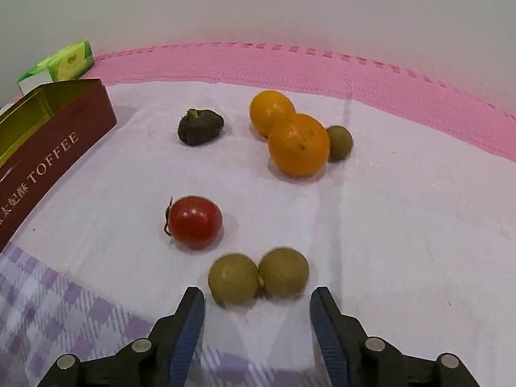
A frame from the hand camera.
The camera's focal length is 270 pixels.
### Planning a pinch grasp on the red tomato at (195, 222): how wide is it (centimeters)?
3.0 centimeters

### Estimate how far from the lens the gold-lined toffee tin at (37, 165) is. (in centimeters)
16.2 centimeters

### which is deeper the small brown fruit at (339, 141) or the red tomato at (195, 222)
The small brown fruit

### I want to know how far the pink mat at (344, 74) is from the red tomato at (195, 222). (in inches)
10.9 inches

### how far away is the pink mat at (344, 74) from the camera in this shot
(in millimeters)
280 millimeters

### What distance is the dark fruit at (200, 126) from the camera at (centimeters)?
18.9 centimeters

